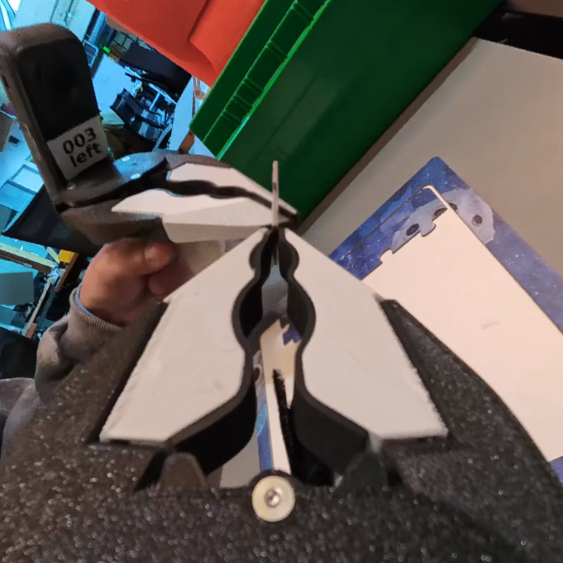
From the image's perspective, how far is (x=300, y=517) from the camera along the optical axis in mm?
51

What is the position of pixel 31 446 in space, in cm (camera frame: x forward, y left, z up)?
(6.3, 4.3, -2.8)

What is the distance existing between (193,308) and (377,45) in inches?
9.61

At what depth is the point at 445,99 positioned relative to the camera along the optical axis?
25.4cm

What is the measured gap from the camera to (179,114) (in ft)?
4.648

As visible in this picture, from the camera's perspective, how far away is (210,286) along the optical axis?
0.100m

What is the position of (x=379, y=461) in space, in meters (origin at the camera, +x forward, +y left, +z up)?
(0.062, -0.016, -0.030)

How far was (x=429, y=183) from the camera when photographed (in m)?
0.235

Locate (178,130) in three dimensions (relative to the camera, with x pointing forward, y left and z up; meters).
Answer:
(1.258, 0.367, 0.541)

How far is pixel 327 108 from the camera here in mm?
268

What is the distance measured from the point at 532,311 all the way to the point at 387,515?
146 millimetres

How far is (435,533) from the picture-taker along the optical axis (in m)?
0.049

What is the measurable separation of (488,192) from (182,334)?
0.189 metres

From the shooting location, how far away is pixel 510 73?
0.218 metres

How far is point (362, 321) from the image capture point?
89 mm
